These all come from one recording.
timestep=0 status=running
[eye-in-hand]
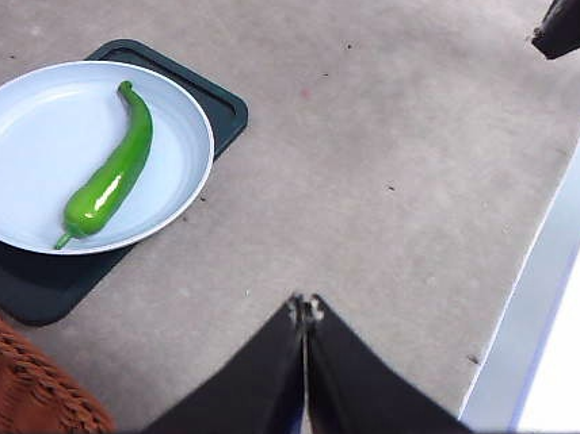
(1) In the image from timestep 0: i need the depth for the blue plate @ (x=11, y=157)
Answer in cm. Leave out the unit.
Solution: 51.3
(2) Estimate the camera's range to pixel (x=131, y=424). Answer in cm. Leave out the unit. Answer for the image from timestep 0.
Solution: 41.1
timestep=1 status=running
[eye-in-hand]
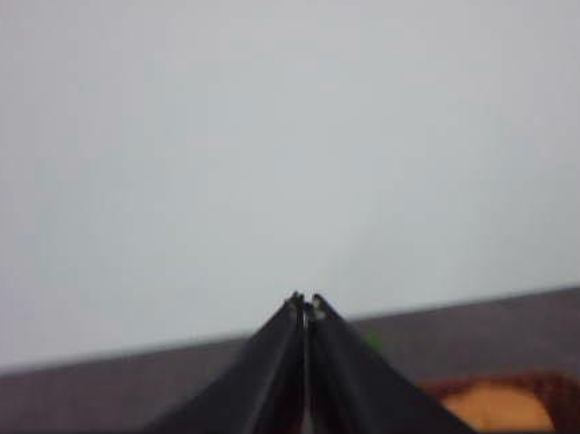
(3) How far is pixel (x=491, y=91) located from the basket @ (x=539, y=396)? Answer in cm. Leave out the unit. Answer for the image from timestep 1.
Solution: 44.0
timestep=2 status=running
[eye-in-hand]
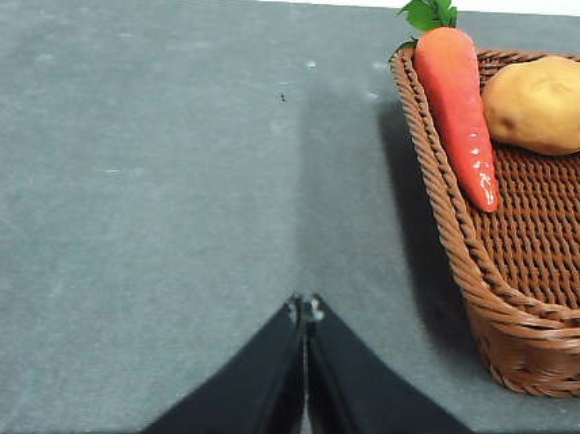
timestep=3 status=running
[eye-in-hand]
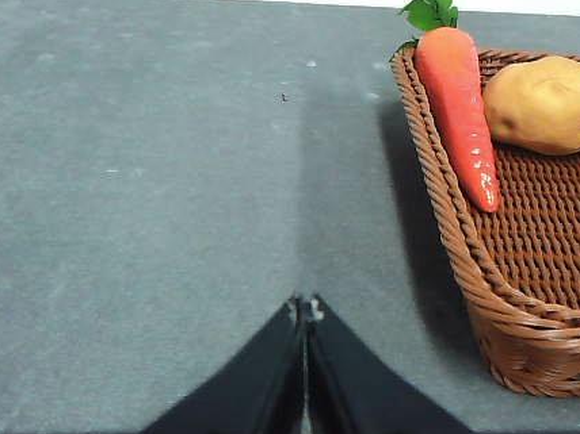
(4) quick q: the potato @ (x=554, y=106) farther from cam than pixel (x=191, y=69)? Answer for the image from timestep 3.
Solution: no
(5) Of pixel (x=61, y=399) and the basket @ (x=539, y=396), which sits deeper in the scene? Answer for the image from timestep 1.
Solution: pixel (x=61, y=399)
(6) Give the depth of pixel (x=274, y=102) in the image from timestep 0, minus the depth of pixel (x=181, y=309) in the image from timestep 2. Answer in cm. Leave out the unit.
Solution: 29.4
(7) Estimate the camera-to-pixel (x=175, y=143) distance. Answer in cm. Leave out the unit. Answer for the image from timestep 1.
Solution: 76.8
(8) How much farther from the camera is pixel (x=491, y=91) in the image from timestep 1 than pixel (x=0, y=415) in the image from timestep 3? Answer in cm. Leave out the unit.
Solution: 56.9
